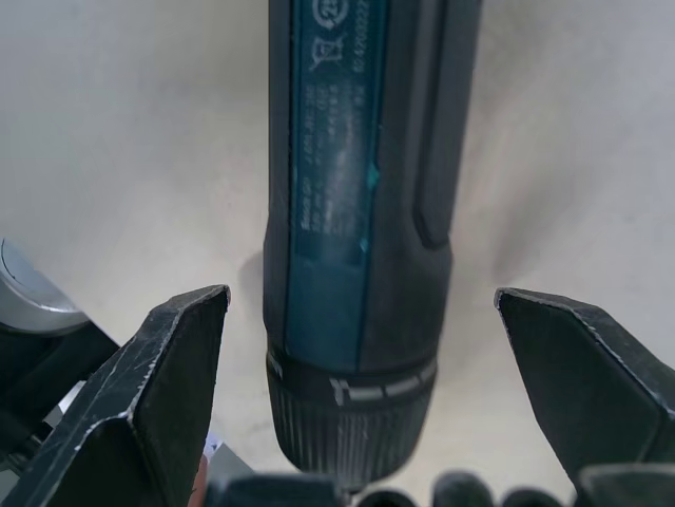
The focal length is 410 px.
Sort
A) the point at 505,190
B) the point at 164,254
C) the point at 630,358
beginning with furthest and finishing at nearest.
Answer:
the point at 164,254 → the point at 505,190 → the point at 630,358

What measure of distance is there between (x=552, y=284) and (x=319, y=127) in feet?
0.223

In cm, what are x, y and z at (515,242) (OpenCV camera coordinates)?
(4.1, -0.2, 9.5)

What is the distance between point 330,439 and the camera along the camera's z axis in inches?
3.46

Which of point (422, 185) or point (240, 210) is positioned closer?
point (422, 185)

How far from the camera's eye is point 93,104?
0.099 m

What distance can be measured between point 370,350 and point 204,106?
6.6cm

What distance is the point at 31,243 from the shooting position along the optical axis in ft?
0.395

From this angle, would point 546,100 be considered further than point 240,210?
No

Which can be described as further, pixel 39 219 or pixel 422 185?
pixel 39 219

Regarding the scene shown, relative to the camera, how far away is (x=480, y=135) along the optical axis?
3.36 inches

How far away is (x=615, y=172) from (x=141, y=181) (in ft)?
0.363

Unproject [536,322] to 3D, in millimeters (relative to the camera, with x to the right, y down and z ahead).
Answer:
(42, 15, 87)

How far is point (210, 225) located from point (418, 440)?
74mm

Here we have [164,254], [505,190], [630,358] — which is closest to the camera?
[630,358]

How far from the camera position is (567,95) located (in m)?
0.080

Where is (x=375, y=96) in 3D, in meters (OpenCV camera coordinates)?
(0.006, -0.025, 0.066)

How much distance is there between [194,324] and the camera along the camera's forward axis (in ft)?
0.260

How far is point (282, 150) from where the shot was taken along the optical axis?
0.071 meters

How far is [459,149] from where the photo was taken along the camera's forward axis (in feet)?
0.230

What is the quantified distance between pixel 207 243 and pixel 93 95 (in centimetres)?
4.4

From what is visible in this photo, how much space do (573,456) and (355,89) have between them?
76 millimetres

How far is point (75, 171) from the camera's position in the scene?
0.108 m
